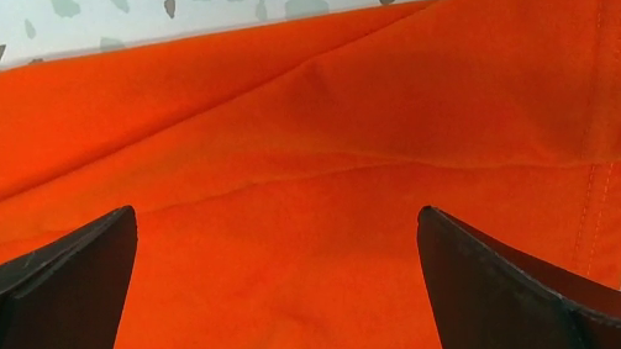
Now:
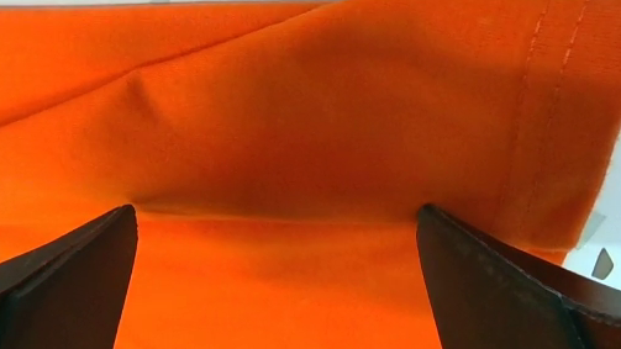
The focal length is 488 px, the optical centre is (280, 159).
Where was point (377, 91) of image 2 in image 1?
[386, 38]
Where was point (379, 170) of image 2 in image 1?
[387, 98]
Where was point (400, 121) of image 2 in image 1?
[402, 60]
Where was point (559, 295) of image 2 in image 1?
on the gripper
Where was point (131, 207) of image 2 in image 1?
on the gripper
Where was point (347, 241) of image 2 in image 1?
[362, 161]
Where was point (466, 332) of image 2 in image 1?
on the gripper
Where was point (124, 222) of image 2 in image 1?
on the gripper
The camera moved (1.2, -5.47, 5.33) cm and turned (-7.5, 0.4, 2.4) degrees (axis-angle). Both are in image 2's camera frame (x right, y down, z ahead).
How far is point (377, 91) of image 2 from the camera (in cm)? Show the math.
In image 1: (386, 38)
Lens distortion: small
Corrected for the turn = (386, 38) rotated by (7.5, -0.4, -2.4) degrees = (380, -37)
Parallax in y = -37 − 91 = -128 px
Pixels from centre = -37 − 159 = -196 px
Depth = (focal length × move down − pixels from centre × move ahead) / parallax = (488 × (-5.47) − (-196) × 5.33) / (-128) = (-2669.36 − (-1044.68)) / (-128) = -1624.68 / (-128) = 12.7 cm
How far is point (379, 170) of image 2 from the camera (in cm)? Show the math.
In image 1: (387, 98)
Lens distortion: small
Corrected for the turn = (387, 98) rotated by (7.5, -0.4, -2.4) degrees = (382, 27)
Parallax in y = 27 − 170 = -143 px
Pixels from centre = 27 − 159 = -132 px
Depth = (focal length × move down − pixels from centre × move ahead) / parallax = (488 × (-5.47) − (-132) × 5.33) / (-143) = (-2669.36 − (-703.56)) / (-143) = -1965.8 / (-143) = 13.7 cm
